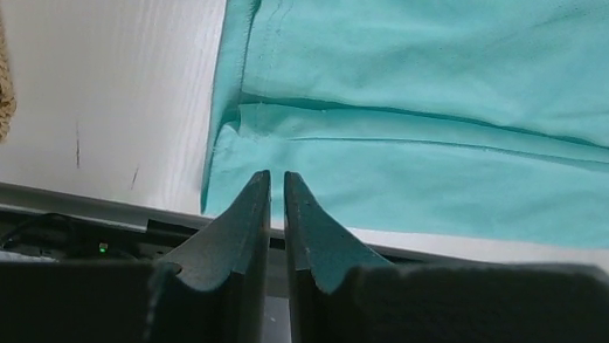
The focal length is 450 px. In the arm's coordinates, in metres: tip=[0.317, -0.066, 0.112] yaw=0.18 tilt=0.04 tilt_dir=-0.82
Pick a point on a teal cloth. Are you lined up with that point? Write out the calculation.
Teal cloth: pixel (435, 53)
Going straight down, the gripper lands at: (262, 12)
Error right in the picture ≈ 0.087 m
Error up in the picture ≈ -0.026 m
Picture right, in the arm's axes = (cos(yaw), sin(yaw)) = (cos(0.18), sin(0.18)) = (0.984, 0.179)
Picture up, in the arm's axes = (-sin(yaw), cos(yaw)) = (-0.179, 0.984)
Move = error right × picture right + error up × picture up = 0.087 × (0.984, 0.179) + (-0.026) × (-0.179, 0.984) = (0.090, -0.010) m
Target = tip + move = (0.317, -0.066) + (0.090, -0.010) = (0.407, -0.076) m
Length of the move = √(0.090² + (-0.010)²) = 0.091 m
Lined up (within 0.02 m)? 0.091 ≥ 0.02, so no
